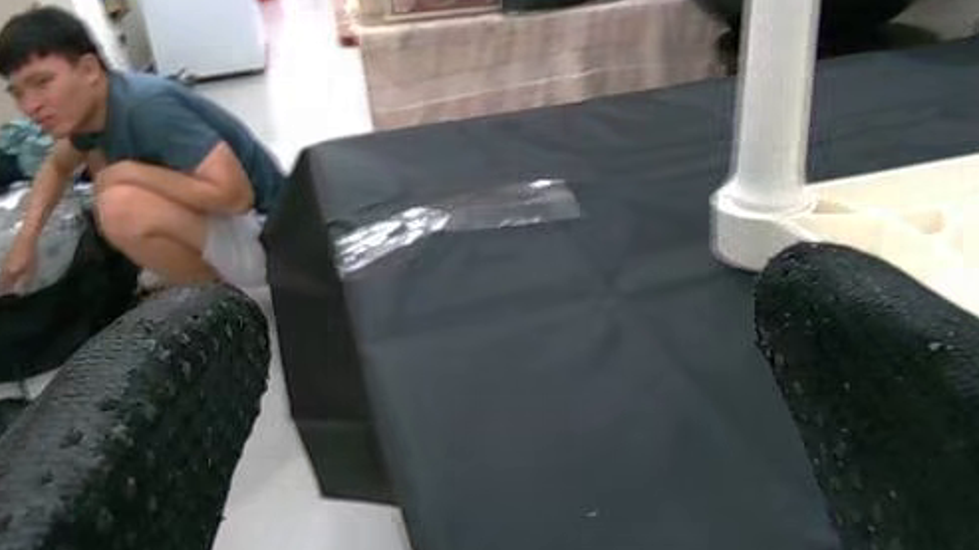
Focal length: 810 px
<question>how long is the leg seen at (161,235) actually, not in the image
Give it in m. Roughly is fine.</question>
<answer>0.2</answer>
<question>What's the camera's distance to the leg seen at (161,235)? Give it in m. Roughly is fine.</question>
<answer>1.5</answer>
